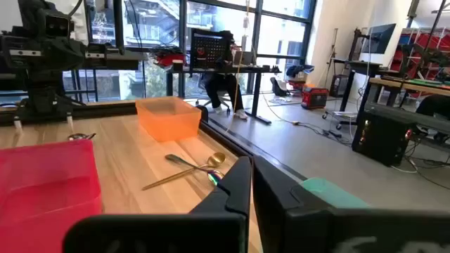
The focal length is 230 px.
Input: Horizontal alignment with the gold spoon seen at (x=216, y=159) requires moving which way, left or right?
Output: left
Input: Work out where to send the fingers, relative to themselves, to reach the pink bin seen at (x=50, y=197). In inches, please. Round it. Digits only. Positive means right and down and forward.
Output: (-11, 6, 7)
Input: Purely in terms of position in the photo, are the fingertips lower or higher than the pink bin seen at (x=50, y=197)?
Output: higher
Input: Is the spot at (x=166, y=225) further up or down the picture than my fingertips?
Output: down
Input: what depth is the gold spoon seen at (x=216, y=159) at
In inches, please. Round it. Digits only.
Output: 19
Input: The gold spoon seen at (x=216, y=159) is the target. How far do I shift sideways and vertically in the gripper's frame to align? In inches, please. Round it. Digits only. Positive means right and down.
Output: (-2, 7)
